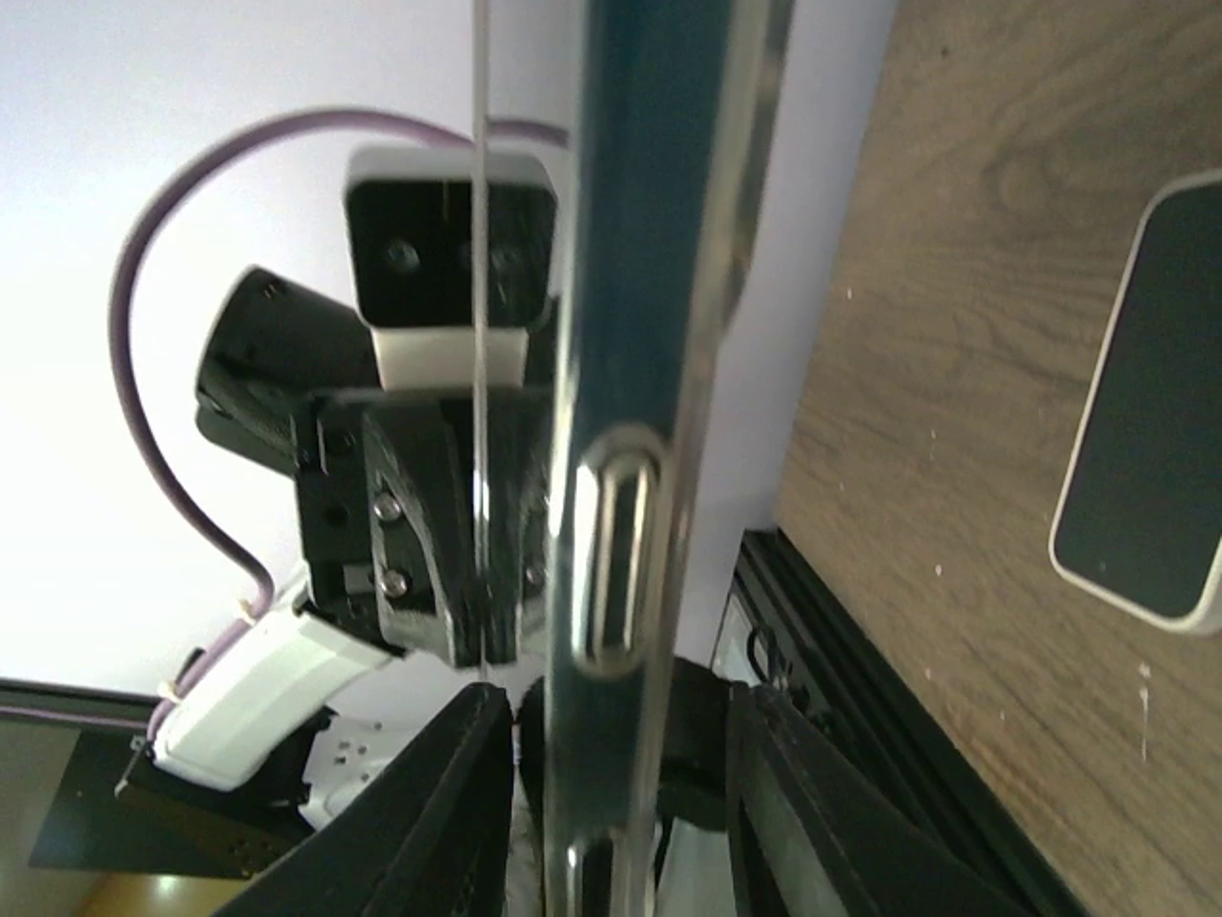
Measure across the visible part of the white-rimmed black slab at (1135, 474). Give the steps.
Real size ~ 14.3 cm
Endpoints: (1135, 237), (1135, 616)
Size in pixels = 616 - 237 = 379 px
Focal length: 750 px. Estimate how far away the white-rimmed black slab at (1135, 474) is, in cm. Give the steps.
Distance = focal length * real size / size in pixels = 750 * 14.3 / 379 = 28.3 cm
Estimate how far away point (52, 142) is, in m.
0.602
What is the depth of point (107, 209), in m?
0.619
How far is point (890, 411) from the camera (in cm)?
48.5
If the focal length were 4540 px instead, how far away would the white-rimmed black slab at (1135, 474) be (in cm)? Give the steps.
Distance = focal length * real size / size in pixels = 4540 * 14.3 / 379 = 171.3 cm
